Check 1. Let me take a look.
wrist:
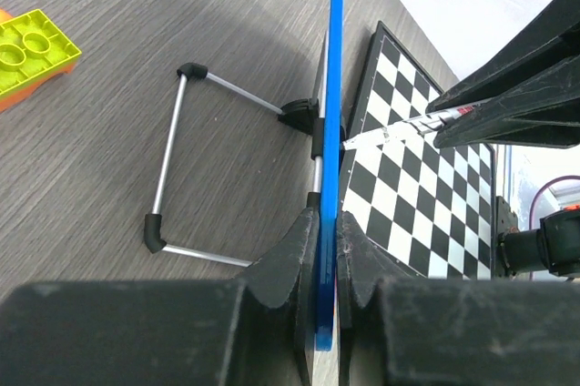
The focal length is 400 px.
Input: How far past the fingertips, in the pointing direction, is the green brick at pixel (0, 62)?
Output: 94 millimetres
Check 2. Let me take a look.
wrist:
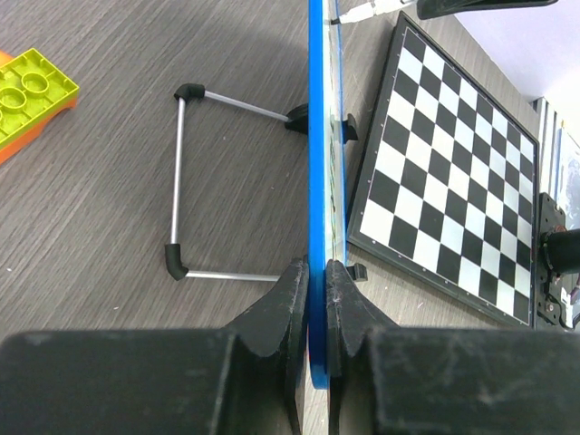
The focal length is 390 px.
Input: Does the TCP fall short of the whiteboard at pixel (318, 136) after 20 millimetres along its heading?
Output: Yes
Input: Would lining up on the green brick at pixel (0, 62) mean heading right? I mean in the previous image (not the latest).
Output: No
